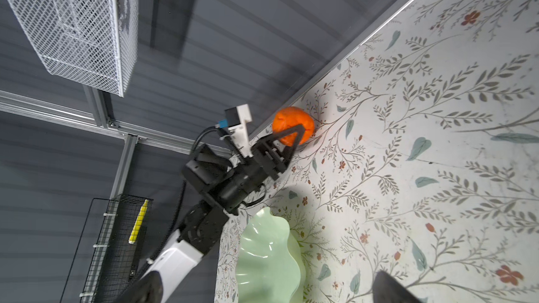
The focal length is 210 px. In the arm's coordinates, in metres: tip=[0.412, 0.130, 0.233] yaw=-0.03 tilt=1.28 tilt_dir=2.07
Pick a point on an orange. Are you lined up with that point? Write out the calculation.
Orange: pixel (290, 117)
Where the gripper would land if lowered vertically: (472, 283)
Error right in the picture: about -0.146 m
Error up in the picture: about 0.256 m
Picture right, in the arm's axes = (cos(yaw), sin(yaw)) = (cos(-0.03), sin(-0.03)) = (1.000, -0.030)
Picture up, in the arm's axes = (-sin(yaw), cos(yaw)) = (0.030, 1.000)
Move = error right * picture right + error up * picture up = -0.146 * (1.000, -0.030) + 0.256 * (0.030, 1.000) = (-0.138, 0.260) m
Goal = tip + move = (0.412, 0.130) + (-0.138, 0.260) = (0.274, 0.390) m
Length of the move = sqrt((-0.138)^2 + 0.260^2) = 0.294 m
Lined up (within 0.02 m)? 0.294 >= 0.02, so no
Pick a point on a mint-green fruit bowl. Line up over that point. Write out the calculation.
Mint-green fruit bowl: pixel (269, 270)
Where the gripper would land if lowered vertically: (472, 283)
Error right in the picture: about -0.353 m
Error up in the picture: about 0.029 m
Picture right, in the arm's axes = (cos(yaw), sin(yaw)) = (cos(-0.03), sin(-0.03)) = (1.000, -0.030)
Picture up, in the arm's axes = (-sin(yaw), cos(yaw)) = (0.030, 1.000)
Move = error right * picture right + error up * picture up = -0.353 * (1.000, -0.030) + 0.029 * (0.030, 1.000) = (-0.352, 0.040) m
Goal = tip + move = (0.412, 0.130) + (-0.352, 0.040) = (0.060, 0.170) m
Length of the move = sqrt((-0.352)^2 + 0.040^2) = 0.354 m
Lined up to begin with (within 0.02 m)? 0.354 >= 0.02, so no
